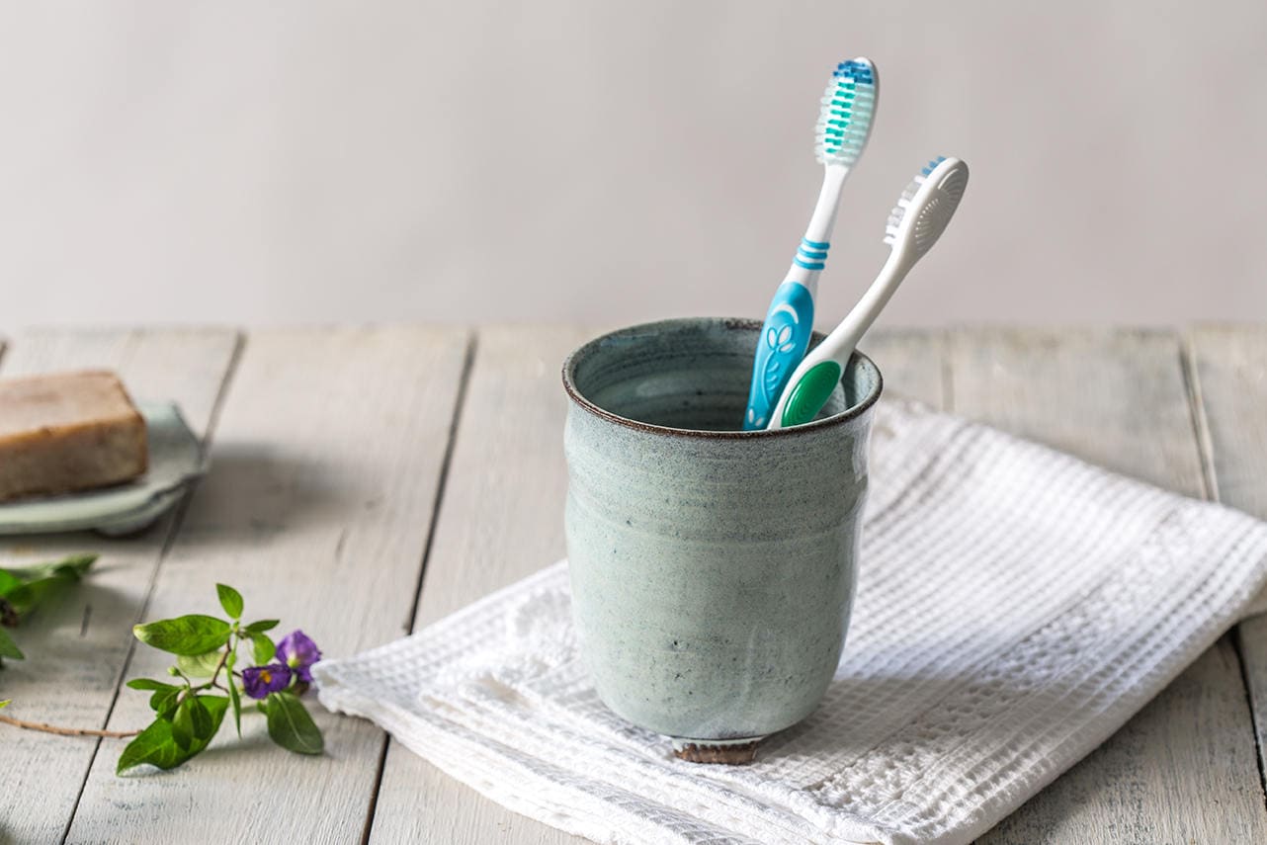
Give me the depth of the ceramic cup located at 707,536.
a) 969 millimeters
b) 2474 millimeters
c) 606 millimeters
d) 1548 millimeters
c
Checking: how far is the cup rim located at 697,431 from my camera right now?
a) 598 millimeters
b) 390 millimeters
a
depth of the surface at 397,605
a) 2097 millimeters
b) 1056 millimeters
c) 1488 millimeters
d) 749 millimeters
d
What's the distance from my viewpoint to the surface at 286,596?
a) 426 millimeters
b) 2365 millimeters
c) 1336 millimeters
d) 754 millimeters
d
